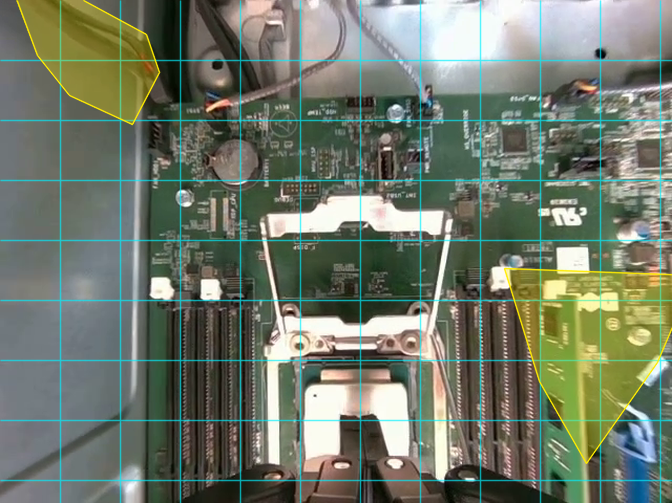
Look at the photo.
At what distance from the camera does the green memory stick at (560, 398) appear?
~6.1 in.
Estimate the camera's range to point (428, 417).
~6.8 in.
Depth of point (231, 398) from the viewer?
~7.0 in.
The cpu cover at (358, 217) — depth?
~5.2 in.
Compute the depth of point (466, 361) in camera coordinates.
~6.8 in.
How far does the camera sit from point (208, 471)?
~6.9 in.
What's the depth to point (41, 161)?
~4.9 in.
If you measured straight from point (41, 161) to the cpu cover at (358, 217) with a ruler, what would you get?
~3.9 in.
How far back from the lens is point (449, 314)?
~7.0 in.
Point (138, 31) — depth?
~7.1 in.
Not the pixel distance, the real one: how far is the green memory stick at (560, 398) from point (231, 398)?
~5.2 in.
